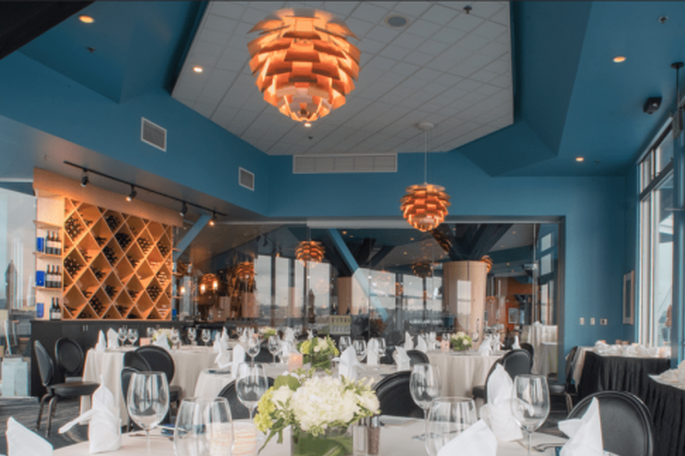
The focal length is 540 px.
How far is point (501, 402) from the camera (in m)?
1.97
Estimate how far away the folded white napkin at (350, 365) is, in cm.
316.0
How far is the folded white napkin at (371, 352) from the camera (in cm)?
488.3
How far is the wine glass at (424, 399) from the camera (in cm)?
186.0
